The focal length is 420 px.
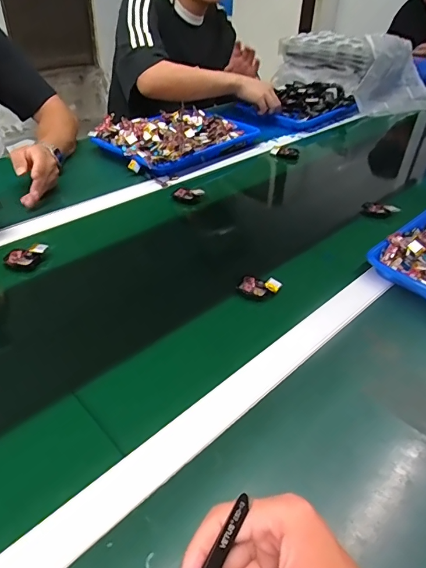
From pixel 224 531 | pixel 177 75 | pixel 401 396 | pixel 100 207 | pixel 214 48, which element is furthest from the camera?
pixel 214 48

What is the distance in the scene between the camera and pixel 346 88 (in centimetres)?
130.5

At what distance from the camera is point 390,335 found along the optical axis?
0.528 metres

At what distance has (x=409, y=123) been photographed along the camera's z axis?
61.51 inches

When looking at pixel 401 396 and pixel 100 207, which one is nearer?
pixel 401 396

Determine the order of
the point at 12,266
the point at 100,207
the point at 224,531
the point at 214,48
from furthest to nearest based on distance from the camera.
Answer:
1. the point at 214,48
2. the point at 100,207
3. the point at 12,266
4. the point at 224,531

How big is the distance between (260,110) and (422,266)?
2.260 ft

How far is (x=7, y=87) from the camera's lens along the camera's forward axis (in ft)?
3.010

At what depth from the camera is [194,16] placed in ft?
3.895

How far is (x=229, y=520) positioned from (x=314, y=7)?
2389 mm

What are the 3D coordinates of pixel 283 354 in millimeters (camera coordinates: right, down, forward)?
(115, 114, 682)

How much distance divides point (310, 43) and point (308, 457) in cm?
130.8

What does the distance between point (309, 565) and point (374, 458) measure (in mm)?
179

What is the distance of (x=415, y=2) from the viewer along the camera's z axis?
1.692 meters

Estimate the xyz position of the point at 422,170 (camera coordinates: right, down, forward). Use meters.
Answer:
(0.937, -0.507, 1.877)

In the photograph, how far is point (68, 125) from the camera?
0.916 metres

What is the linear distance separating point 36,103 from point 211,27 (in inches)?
23.91

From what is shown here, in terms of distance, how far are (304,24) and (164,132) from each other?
1.560 meters

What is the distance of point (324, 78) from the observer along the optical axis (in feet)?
4.478

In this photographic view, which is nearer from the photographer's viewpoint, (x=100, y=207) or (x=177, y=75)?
(x=100, y=207)

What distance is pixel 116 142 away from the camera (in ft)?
2.866

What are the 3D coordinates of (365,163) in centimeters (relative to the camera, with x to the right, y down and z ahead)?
(70.3, -55.3, 193.1)

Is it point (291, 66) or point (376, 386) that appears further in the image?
point (291, 66)
